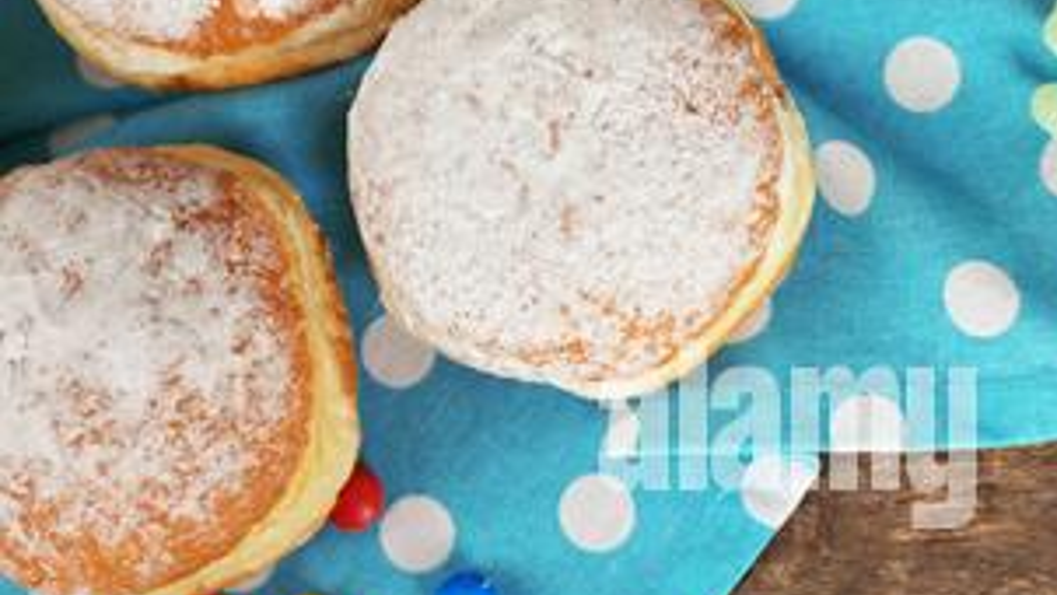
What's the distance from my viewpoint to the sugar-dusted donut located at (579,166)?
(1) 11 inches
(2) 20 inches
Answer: (2) 20 inches
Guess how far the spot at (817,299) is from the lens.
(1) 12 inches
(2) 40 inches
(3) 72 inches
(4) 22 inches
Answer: (4) 22 inches
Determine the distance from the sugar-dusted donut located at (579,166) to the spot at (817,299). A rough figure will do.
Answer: 3 inches
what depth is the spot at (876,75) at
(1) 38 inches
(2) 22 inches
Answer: (2) 22 inches
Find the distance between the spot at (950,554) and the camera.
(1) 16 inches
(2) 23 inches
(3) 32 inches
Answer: (2) 23 inches
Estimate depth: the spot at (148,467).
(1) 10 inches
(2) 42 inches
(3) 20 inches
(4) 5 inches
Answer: (3) 20 inches
